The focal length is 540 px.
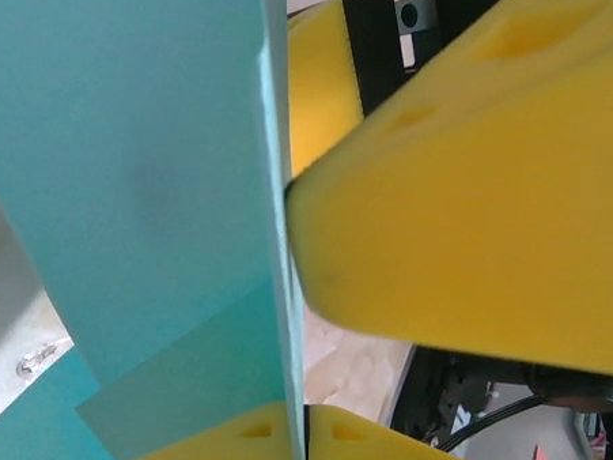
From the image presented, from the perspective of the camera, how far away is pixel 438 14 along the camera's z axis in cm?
13.1

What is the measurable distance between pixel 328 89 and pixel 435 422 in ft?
1.08

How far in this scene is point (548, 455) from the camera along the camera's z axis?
611 millimetres

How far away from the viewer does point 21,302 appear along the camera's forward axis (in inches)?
6.99

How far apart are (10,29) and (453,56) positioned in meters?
0.06

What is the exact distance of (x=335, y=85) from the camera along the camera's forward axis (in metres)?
0.12

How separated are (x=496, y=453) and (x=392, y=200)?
1.725 feet

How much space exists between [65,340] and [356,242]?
6.75 inches

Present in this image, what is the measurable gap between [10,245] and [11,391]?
0.158ft

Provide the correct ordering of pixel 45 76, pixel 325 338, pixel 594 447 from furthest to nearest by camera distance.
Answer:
pixel 594 447 > pixel 325 338 > pixel 45 76

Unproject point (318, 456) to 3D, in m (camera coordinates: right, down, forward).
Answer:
(0.002, 0.030, 0.071)

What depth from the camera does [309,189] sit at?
0.05 meters

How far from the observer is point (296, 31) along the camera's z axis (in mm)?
115

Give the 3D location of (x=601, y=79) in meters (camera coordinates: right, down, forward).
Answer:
(0.023, -0.012, 0.042)

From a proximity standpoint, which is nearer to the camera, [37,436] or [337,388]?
[37,436]

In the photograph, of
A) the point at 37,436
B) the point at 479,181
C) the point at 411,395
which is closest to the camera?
the point at 479,181

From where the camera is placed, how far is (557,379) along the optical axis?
0.35 m

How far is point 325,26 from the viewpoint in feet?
0.39

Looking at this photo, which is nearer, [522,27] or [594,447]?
[522,27]

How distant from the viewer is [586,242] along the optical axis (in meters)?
0.05

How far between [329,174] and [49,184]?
0.156ft

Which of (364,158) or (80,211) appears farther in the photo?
(80,211)

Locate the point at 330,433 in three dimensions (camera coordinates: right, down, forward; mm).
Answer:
(4, 30, 78)
